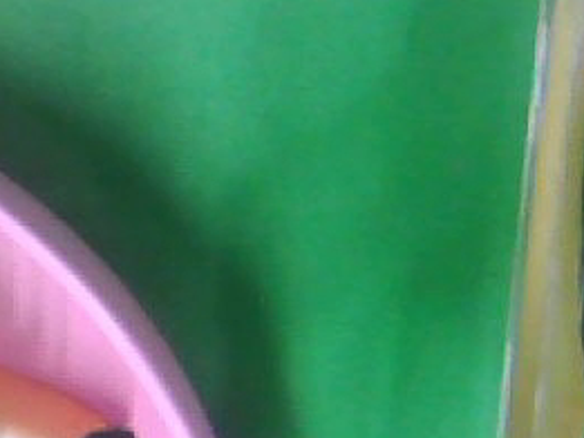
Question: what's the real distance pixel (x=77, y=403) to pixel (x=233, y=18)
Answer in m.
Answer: 0.078 meters

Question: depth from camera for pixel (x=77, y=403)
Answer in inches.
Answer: 8.5 inches

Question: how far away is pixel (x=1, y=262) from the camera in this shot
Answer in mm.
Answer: 210 millimeters

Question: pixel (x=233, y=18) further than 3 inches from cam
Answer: Yes

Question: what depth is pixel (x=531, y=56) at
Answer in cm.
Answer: 19.9 centimeters

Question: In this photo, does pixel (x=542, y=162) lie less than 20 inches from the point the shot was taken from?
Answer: Yes

